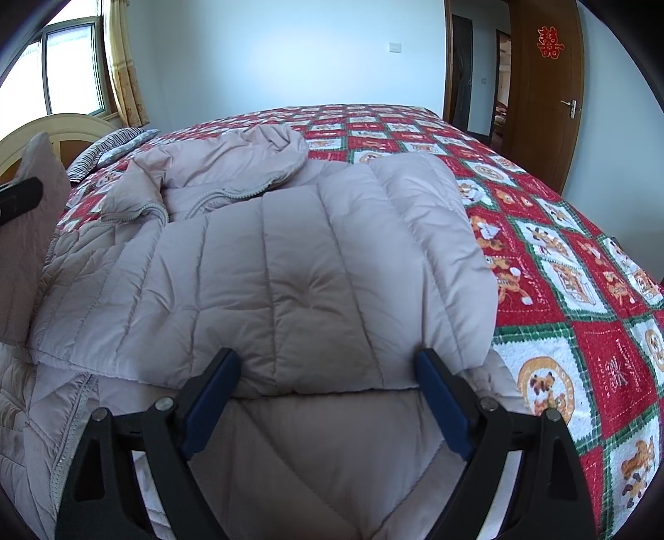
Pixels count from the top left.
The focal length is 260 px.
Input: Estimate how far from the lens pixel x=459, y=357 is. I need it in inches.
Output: 4.0 inches
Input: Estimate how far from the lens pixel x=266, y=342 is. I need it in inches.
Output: 4.6 inches
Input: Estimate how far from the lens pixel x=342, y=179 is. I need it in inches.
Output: 7.1 inches
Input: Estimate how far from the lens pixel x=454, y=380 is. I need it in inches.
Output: 3.1 inches
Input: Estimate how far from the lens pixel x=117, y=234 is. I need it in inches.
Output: 8.7 inches
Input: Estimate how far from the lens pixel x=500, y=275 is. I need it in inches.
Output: 6.6 inches
